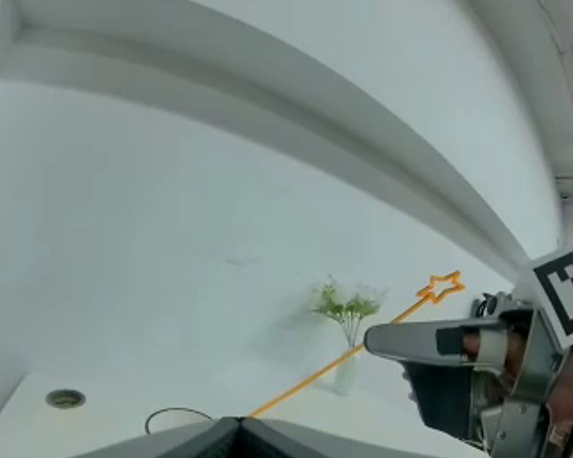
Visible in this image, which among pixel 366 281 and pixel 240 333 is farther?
pixel 366 281

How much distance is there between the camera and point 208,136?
1.856ft

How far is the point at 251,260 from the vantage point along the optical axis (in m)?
0.597

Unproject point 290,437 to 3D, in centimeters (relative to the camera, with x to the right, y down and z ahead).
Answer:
(0.4, 7.2, 7.8)

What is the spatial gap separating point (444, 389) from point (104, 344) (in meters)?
0.530

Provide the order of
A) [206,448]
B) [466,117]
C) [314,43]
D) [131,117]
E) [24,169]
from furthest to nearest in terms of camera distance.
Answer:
[466,117] > [314,43] > [131,117] > [24,169] > [206,448]

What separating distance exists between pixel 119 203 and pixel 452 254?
4.139 ft

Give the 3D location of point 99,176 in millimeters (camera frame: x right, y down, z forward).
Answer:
(-341, -113, 436)

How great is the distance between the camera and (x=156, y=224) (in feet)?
1.604

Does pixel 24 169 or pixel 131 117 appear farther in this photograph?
pixel 131 117

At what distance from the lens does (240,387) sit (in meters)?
0.532

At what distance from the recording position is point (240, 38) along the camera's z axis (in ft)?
1.642

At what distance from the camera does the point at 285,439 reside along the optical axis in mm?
76

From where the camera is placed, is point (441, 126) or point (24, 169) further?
point (441, 126)

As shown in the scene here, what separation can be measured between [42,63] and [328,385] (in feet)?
3.295

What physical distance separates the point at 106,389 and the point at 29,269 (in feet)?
0.870

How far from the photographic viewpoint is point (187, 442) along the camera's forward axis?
6.8cm

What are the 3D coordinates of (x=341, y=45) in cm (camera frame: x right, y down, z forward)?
(13.6, -42.9, 60.0)

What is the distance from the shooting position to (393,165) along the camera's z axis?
3.008 ft

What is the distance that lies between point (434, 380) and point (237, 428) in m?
0.177

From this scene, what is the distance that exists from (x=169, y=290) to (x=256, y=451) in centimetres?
47.1

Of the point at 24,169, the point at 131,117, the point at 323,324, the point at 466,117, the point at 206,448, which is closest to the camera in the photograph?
the point at 206,448

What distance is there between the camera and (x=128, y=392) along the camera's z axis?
37.4 cm
